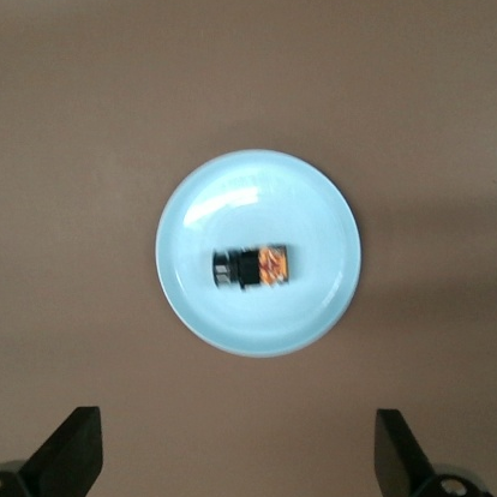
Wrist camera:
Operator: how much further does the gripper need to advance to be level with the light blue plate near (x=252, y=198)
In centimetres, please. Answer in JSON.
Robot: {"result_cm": 27.3}
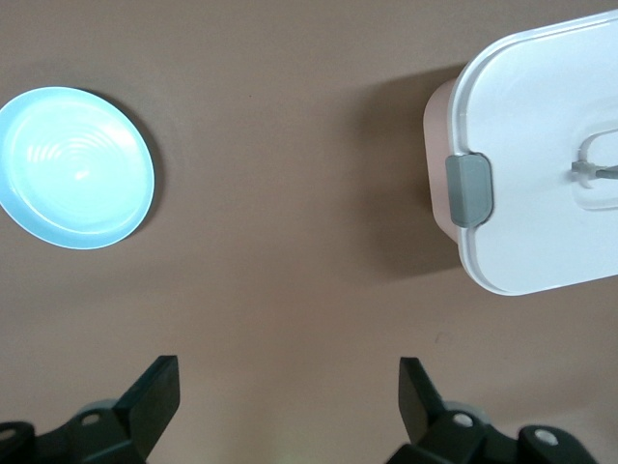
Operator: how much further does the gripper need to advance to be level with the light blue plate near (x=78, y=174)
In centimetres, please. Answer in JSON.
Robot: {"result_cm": 28.6}
